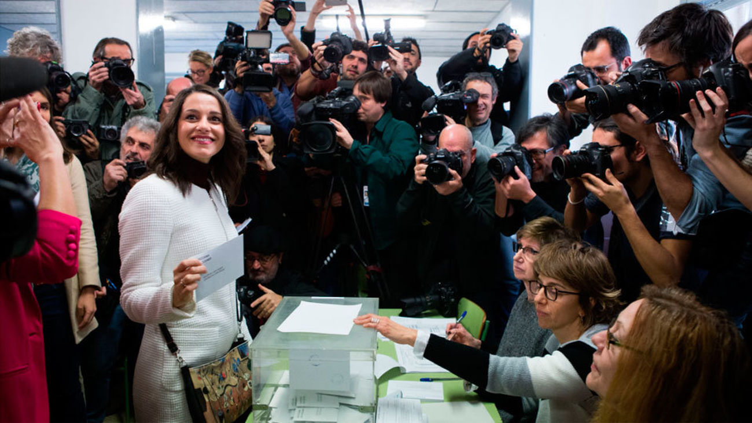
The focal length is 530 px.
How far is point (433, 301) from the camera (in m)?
2.094
